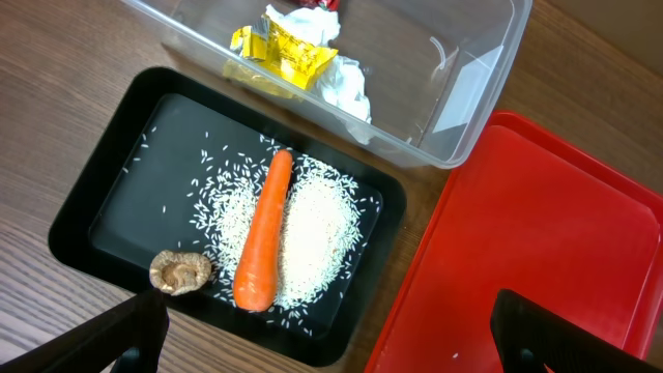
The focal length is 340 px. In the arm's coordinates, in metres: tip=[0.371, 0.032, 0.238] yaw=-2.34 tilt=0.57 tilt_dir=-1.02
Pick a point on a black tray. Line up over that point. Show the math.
Black tray: pixel (114, 228)
Where the gripper would land: (292, 243)
Gap right in the picture ≈ -0.167 m
Gap up in the picture ≈ 0.014 m
Picture right, in the arm's axes = (cos(yaw), sin(yaw)) = (cos(-2.34), sin(-2.34)) = (-0.696, -0.718)
Picture up, in the arm's axes = (-sin(yaw), cos(yaw)) = (0.718, -0.696)
Move = gap right × picture right + gap up × picture up = -0.167 × (-0.696, -0.718) + 0.014 × (0.718, -0.696) = (0.126, 0.110) m
Goal = tip + move = (0.371, 0.032) + (0.126, 0.110) = (0.497, 0.142) m
Distance to move = √(0.126² + 0.110²) = 0.167 m
Lined up before the move (within 0.02 m)? 0.167 ≥ 0.02, so no
